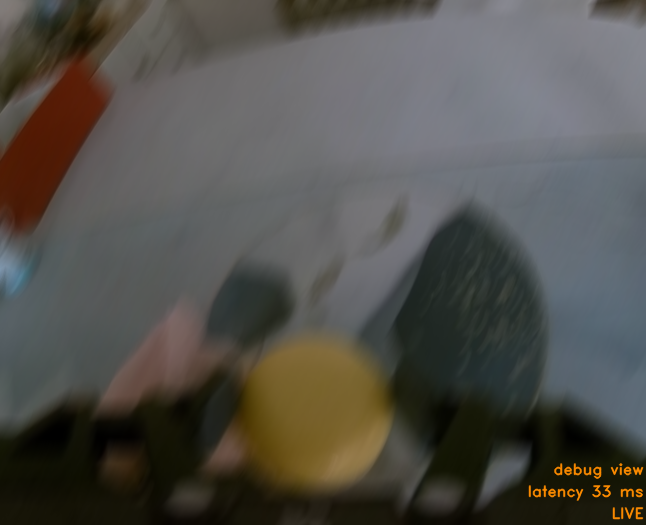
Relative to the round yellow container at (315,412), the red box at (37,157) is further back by 36 centimeters.
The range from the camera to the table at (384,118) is 38 centimeters.
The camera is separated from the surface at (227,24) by 112 centimeters.
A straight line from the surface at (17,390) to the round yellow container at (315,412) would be 40 centimeters long.
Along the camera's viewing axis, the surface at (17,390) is 34 centimeters out.
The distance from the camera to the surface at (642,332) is 21 centimeters.
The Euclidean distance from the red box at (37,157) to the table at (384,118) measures 48 centimeters.
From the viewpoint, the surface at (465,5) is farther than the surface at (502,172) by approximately 73 centimeters.
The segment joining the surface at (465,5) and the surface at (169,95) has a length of 97 centimeters.
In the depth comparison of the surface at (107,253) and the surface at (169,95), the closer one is the surface at (107,253).
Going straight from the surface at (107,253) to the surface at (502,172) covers 38 centimeters.
